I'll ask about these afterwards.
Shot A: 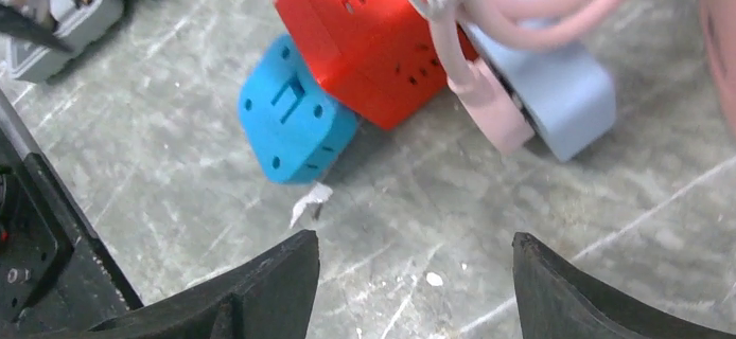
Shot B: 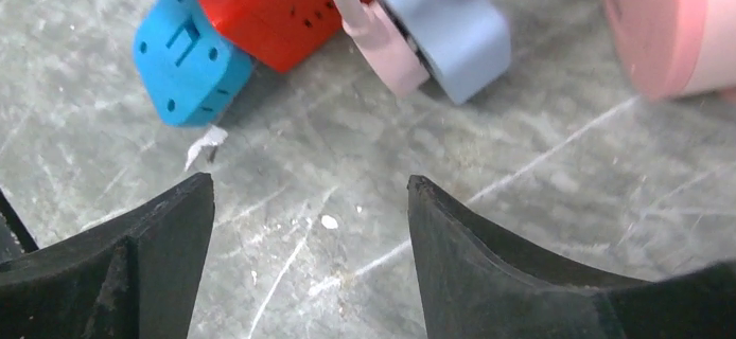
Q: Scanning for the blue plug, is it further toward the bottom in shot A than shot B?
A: yes
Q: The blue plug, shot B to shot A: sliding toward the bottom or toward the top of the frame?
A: toward the bottom
